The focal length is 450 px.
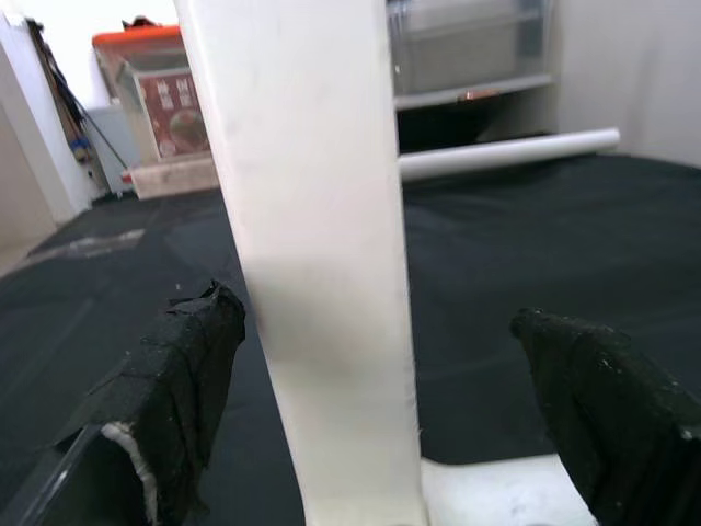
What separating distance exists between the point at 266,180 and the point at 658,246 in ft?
1.383

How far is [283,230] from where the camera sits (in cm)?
8.8

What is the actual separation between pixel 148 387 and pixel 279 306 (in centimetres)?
3.5

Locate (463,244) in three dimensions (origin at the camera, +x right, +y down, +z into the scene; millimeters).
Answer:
(109, -16, 446)

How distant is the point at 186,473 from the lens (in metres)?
0.070

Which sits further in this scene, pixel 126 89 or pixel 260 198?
pixel 126 89

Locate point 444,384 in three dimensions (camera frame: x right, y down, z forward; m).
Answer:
(0.053, 0.073, 0.263)

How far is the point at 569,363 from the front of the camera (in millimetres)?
82

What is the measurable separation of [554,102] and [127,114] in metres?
0.869

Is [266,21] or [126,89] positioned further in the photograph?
[126,89]

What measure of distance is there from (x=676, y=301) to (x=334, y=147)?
333mm

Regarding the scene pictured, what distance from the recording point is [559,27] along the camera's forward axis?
2.380 feet

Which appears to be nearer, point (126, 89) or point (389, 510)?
point (389, 510)

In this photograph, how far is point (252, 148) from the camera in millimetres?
82

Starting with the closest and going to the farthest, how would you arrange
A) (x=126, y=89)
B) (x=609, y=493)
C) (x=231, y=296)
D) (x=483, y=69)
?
(x=609, y=493) → (x=231, y=296) → (x=483, y=69) → (x=126, y=89)

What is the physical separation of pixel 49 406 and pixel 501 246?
0.385 m

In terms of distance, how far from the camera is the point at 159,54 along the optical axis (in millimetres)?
929

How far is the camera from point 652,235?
414mm

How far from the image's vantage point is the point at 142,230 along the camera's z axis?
0.604m

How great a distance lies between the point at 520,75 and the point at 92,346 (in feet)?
2.511

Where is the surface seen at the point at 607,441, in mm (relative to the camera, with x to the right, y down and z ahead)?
(41, 29, 72)

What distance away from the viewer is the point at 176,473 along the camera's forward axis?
6.8 centimetres

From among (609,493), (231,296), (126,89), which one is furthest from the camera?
(126,89)
